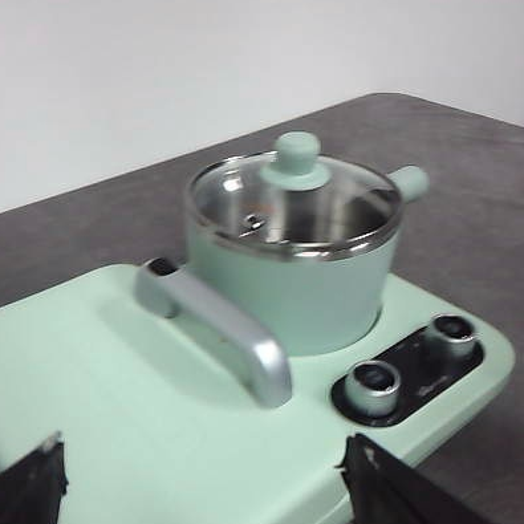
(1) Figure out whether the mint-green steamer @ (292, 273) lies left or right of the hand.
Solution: Right.
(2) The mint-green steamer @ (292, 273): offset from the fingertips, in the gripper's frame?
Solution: 5.5 cm right, 4.3 cm down, 26.8 cm forward.
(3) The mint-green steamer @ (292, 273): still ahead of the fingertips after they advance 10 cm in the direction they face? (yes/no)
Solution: Yes.
